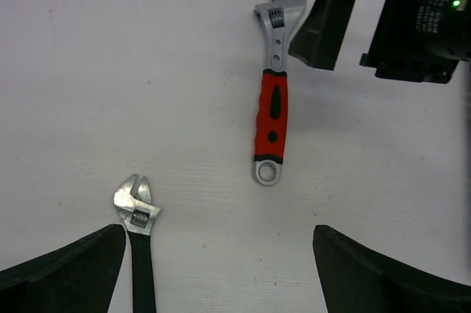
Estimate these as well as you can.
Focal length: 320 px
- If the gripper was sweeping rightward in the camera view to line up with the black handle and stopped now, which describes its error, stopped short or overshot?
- Overshot.
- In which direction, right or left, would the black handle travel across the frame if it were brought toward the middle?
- Right.
